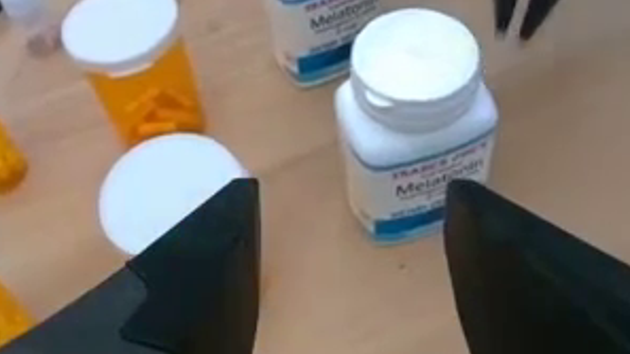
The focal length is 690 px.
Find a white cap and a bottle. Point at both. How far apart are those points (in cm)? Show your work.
White cap: pixel (166, 177), depth ≈ 21.1 cm
Bottle: pixel (416, 111), depth ≈ 20.3 cm
Offset in the image plane ≈ 7.8 cm
Depth offset = 21.1 − 20.3 = 0.8 cm
Distance = √(offset in the image plane² + depth offset²) = √(7.8² + 0.8²) = 7.8 cm
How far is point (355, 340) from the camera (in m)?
0.24
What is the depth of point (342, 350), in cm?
23.6
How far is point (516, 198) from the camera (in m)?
0.27
